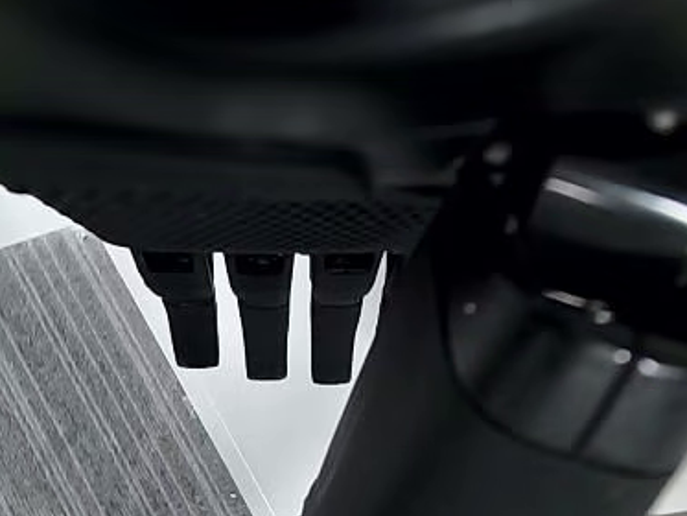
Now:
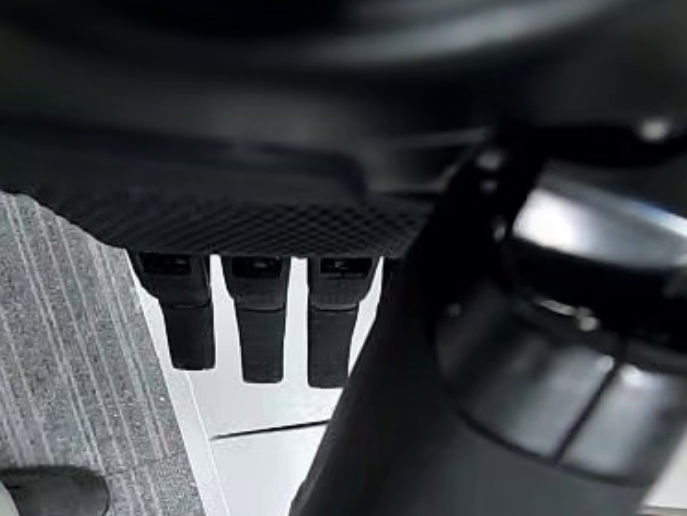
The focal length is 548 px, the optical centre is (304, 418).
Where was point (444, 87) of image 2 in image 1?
on the gripper
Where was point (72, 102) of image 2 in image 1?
on the gripper
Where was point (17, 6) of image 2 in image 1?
on the gripper
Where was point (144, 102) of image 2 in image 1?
on the gripper
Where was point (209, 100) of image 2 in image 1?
on the gripper
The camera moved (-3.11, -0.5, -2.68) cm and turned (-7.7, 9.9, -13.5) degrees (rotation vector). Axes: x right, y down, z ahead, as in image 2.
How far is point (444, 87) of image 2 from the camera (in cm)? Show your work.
Same point in image 1: it moves with the camera, so can't triangulate
Estimated depth ~ 4.2 cm
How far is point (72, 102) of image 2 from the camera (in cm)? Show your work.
Same point in image 1: it moves with the camera, so can't triangulate
Estimated depth ~ 4.4 cm
